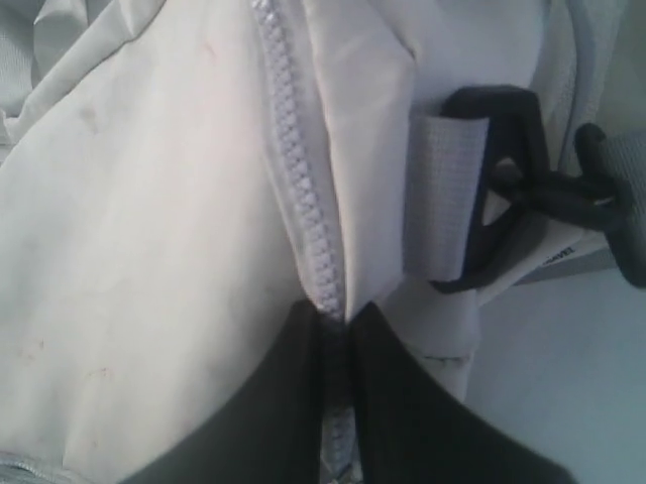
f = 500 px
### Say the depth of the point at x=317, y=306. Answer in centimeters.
11.0 cm

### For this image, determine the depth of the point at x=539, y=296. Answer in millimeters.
227 mm

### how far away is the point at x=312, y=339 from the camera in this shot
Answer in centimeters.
9.8 cm

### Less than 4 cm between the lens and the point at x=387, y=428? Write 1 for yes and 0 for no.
0

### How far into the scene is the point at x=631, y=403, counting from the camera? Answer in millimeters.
207 mm

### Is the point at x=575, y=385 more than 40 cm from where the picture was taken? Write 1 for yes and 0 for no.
0

